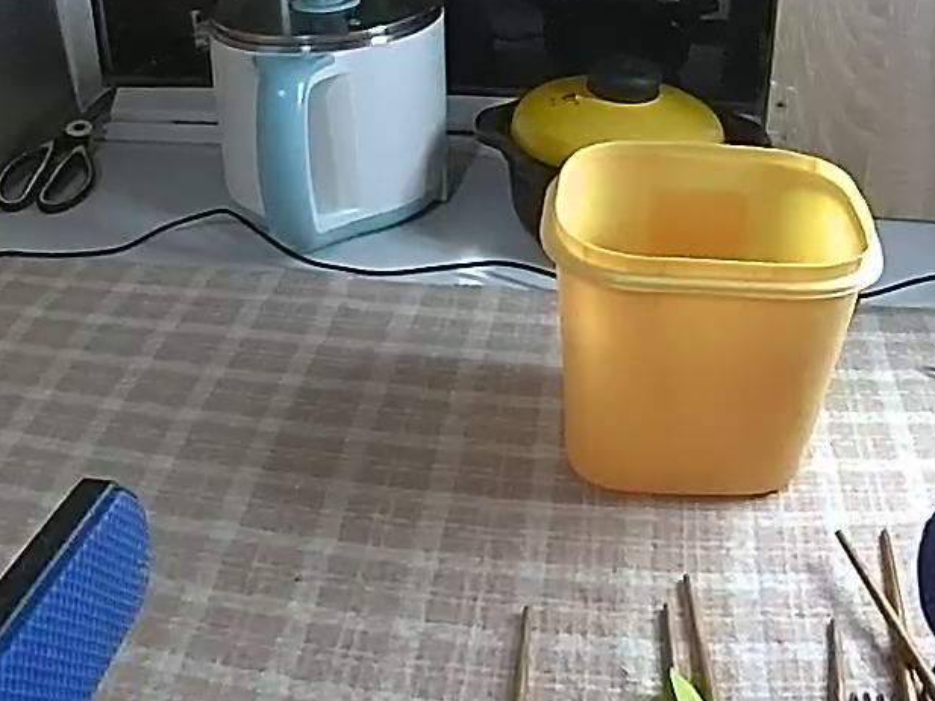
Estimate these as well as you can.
Should a person facing the camera turn right to look at the yellow container located at (709, 268)?
A) no
B) yes
Answer: A
Suppose the photo fades out column by column, beginning on the right. Is the yellow container located at (709, 268) gone before the middle of the picture?
A) no
B) yes
Answer: B
